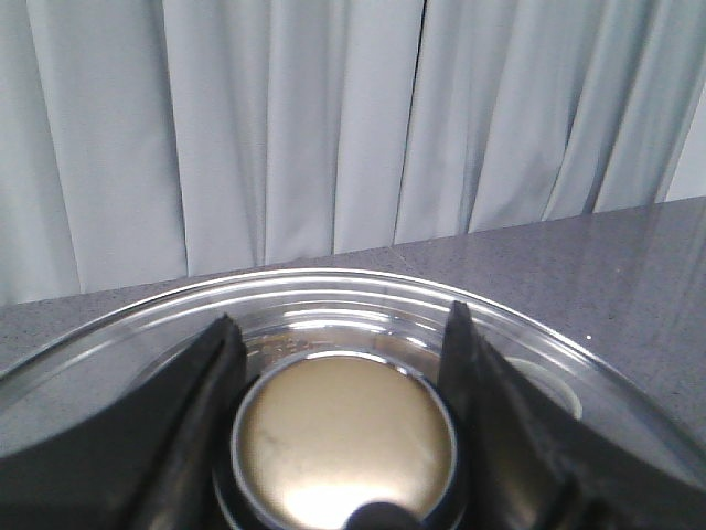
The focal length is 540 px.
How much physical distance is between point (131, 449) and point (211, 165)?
0.559 m

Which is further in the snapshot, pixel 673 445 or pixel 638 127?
pixel 638 127

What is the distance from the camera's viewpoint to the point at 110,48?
51.9cm

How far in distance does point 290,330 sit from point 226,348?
0.082 meters

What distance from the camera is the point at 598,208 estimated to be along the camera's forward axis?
0.915 metres

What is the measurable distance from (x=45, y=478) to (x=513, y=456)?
6.2cm

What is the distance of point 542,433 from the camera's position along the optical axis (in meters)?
0.076

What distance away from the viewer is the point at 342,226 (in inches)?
28.45

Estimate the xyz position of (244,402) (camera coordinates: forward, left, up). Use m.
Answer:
(0.096, 0.019, -0.029)

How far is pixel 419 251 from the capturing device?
0.757 metres

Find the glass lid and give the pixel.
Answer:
[332,289]

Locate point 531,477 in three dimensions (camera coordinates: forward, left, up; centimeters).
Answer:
(7.5, -2.4, -3.2)

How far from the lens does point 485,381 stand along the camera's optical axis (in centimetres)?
9.6

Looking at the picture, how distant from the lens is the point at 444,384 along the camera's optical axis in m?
0.119

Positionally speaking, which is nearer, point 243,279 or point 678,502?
point 678,502

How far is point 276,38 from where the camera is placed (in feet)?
1.869

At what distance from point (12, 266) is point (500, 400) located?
61.9 centimetres

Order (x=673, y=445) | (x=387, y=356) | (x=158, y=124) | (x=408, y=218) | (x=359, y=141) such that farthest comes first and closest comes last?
(x=408, y=218)
(x=359, y=141)
(x=158, y=124)
(x=673, y=445)
(x=387, y=356)
